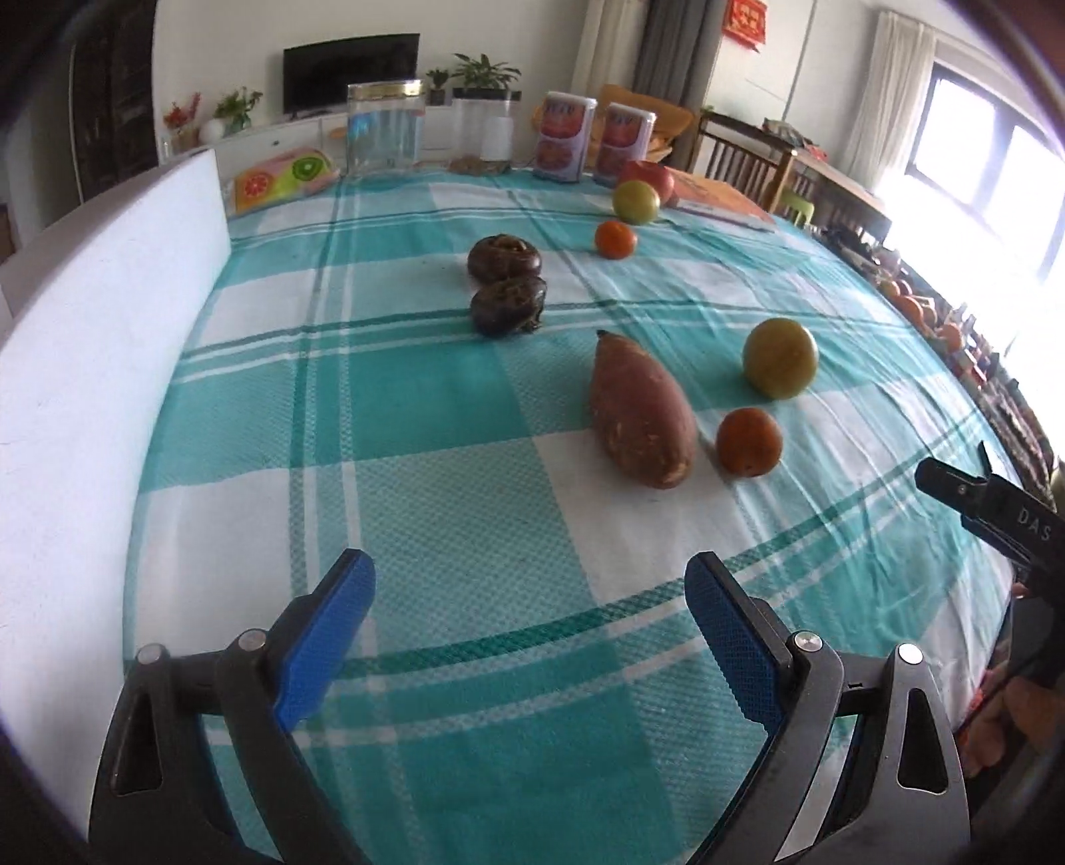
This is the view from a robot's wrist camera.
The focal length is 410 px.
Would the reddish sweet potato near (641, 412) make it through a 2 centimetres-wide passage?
no
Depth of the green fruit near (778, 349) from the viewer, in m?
0.196 metres
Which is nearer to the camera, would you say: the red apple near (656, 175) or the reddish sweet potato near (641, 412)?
the reddish sweet potato
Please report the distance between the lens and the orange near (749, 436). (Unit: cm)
16.1 centimetres
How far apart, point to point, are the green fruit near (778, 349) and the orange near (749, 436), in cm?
7.5 centimetres
